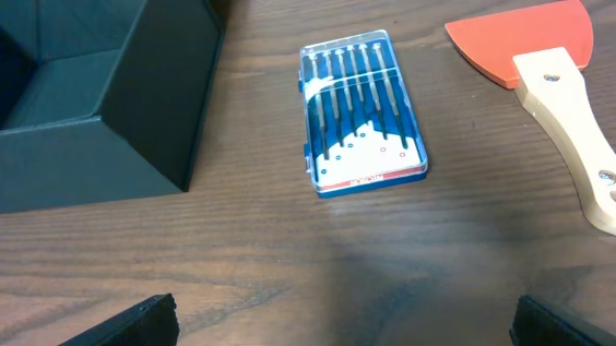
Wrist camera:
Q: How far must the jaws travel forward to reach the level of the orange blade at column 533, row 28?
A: 8.1 in in the pointing direction.
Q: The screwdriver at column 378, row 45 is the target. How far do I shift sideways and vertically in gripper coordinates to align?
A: Aligning the claw with the screwdriver at column 378, row 45 in the tool frame takes 1.0 in to the right and 2.5 in up.
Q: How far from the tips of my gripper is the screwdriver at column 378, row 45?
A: Roughly 9.2 in.
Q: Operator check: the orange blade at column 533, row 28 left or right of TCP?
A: That's right.
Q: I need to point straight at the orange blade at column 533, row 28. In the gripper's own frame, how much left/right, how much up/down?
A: Move 5.3 in to the right and 3.0 in up.
